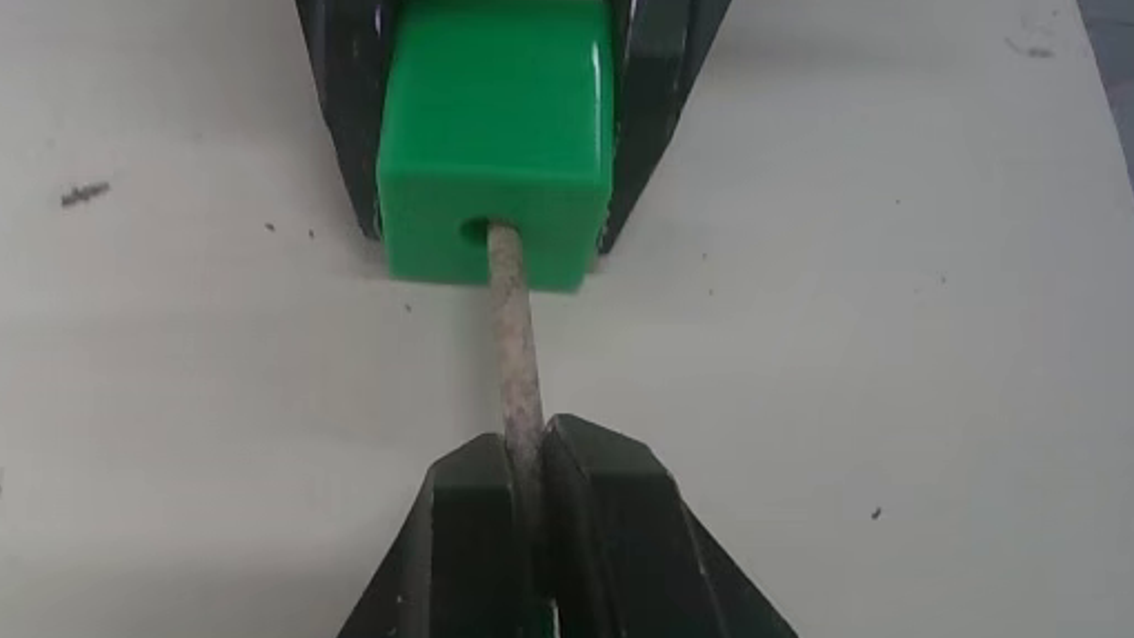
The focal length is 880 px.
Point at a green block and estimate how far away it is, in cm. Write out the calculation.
Position in the image: (499, 116)
Endpoints: (382, 133), (613, 146)
Span in the image = sqrt((613 - 382)^2 + (146 - 133)^2) = 231 px
Actual span: about 2.7 cm
Distance from the camera = focal length * actual span / span in the image = 880 * 2.7 / 231 = 10.3 cm
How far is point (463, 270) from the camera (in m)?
0.121
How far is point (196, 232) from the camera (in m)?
0.128
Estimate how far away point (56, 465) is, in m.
0.115
